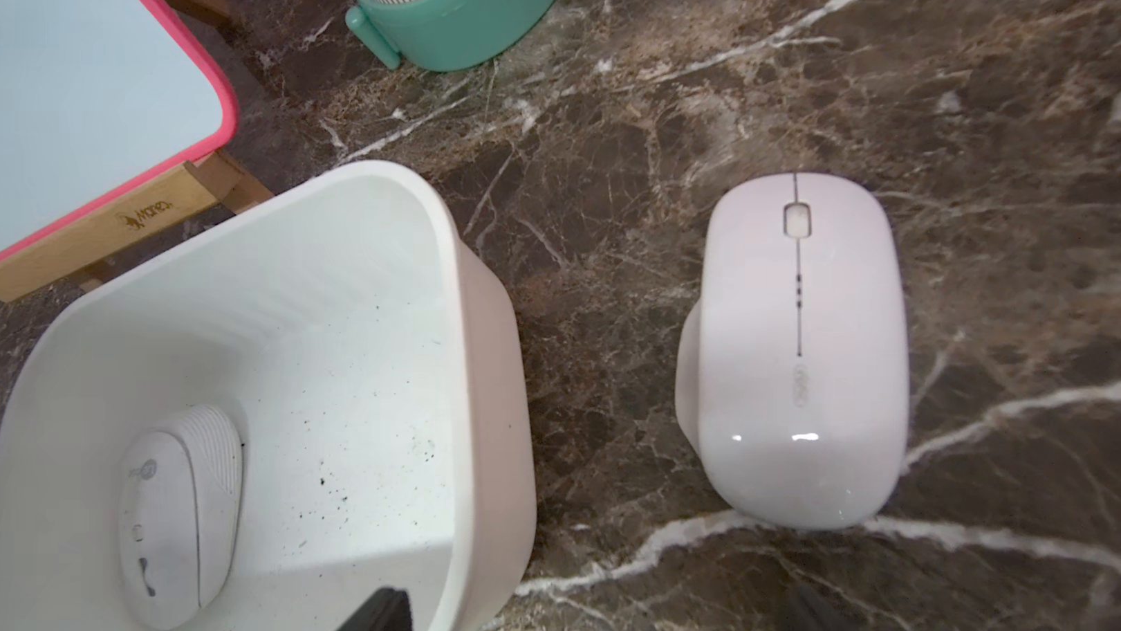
object length the white mouse located at (x=794, y=333) - 4.3 inches
the white mouse located at (x=794, y=333) depth from viewpoint - 5.3 inches
